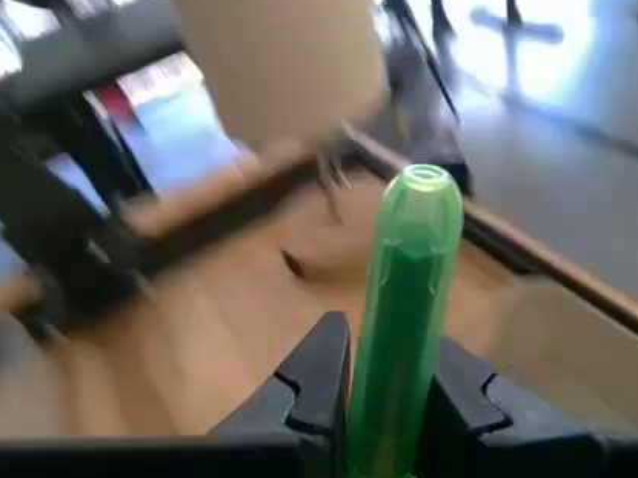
depth of the spot at pixel (x=637, y=37)
Use millimeters. Roughly is fine. Leave out the unit.
Answer: 2551
Relative to the camera, is the green marker near (x=406, y=300) nearer than the spot at pixel (x=631, y=83)?
Answer: Yes.
Do you think the spot at pixel (x=120, y=431) or the spot at pixel (x=289, y=426) is closer to the camera?
Answer: spot at pixel (x=289, y=426)
Estimate depth: the spot at pixel (x=260, y=375). Use millimeters. Roughly is fine. Leave out the unit.
Answer: 453
Is the spot at pixel (x=431, y=340) located more distant from the camera compared to the spot at pixel (x=535, y=142)?
Answer: No.
